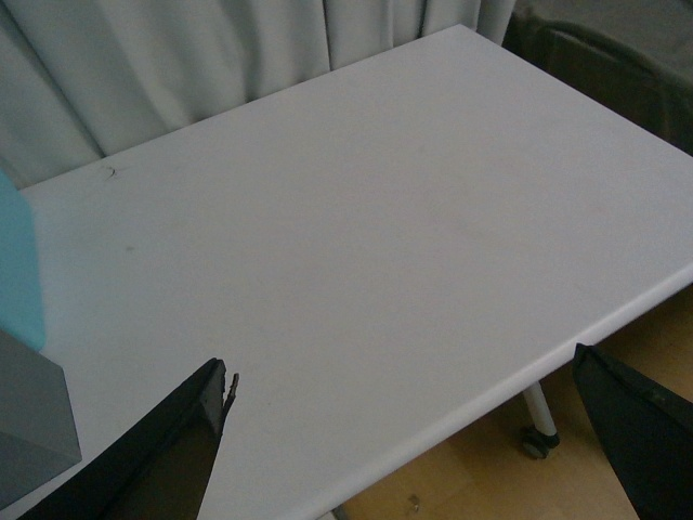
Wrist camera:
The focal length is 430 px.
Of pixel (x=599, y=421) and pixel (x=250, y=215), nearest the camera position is pixel (x=599, y=421).
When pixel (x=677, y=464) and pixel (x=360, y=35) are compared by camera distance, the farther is pixel (x=360, y=35).
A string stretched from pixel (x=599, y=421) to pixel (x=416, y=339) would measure 26 centimetres.
